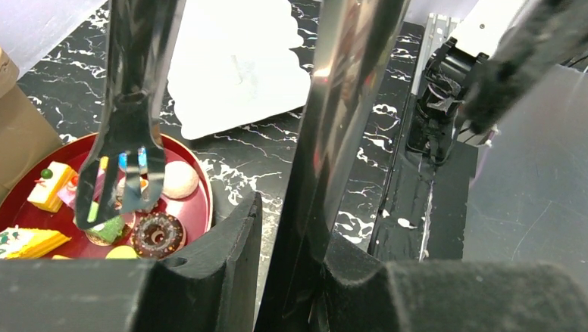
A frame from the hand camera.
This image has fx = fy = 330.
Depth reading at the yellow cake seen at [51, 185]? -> Approx. 44.7 cm
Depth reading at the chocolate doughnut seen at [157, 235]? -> Approx. 43.5 cm
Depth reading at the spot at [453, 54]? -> Approx. 47.0 cm
